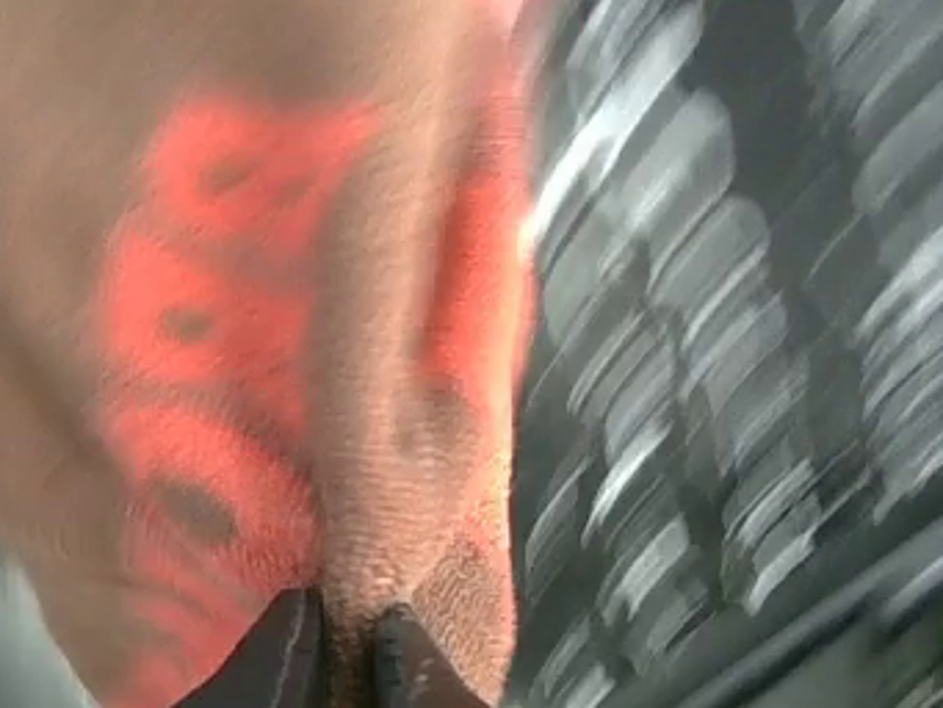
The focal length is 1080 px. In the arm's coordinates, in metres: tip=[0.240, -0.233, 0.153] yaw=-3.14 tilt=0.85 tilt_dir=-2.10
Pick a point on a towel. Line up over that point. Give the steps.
Towel: pixel (40, 189)
Spot straight below the gripper: (66, 483)
Offset right in the picture: about -0.021 m
Offset up in the picture: about 0.064 m
Picture right, in the arm's axes = (cos(yaw), sin(yaw)) = (cos(-3.14), sin(-3.14)) = (-1.000, -0.002)
Picture up, in the arm's axes = (-sin(yaw), cos(yaw)) = (0.002, -1.000)
Move = offset right * picture right + offset up * picture up = -0.021 * (-1.000, -0.002) + 0.064 * (0.002, -1.000) = (0.021, -0.064) m
New position = tip + move = (0.240, -0.233) + (0.021, -0.064) = (0.261, -0.297) m
Distance to move = sqrt(0.021^2 + (-0.064)^2) = 0.067 m
Already lined up (within 0.02 m)? 0.067 >= 0.02, so no
